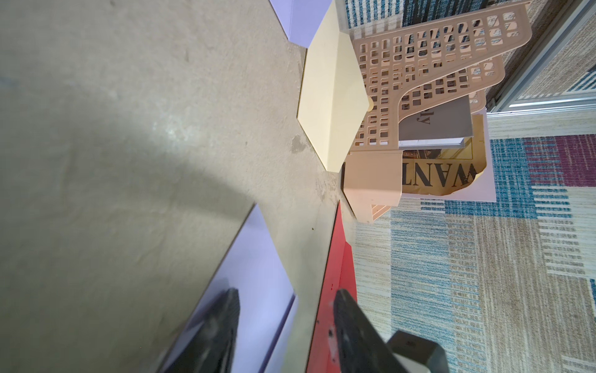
- Determine whether pixel (x=468, y=18) is located at a distance greater than 20cm from the camera.
- Yes.
- Please tell me the depth of pixel (x=273, y=94) as seen from the camera. I need it in cm.
- 13.1cm.
- Depth difference? pixel (x=363, y=288) vs. pixel (x=404, y=113). I need it in cm.
- 21.7cm.
- How far away from the viewer does pixel (x=207, y=333) sit, in cm?
- 6.6cm.
- What distance is pixel (x=198, y=180) from the camera at, in cm?
- 7.5cm.
- Camera-to-pixel (x=150, y=77) range, in cm?
- 6.1cm.
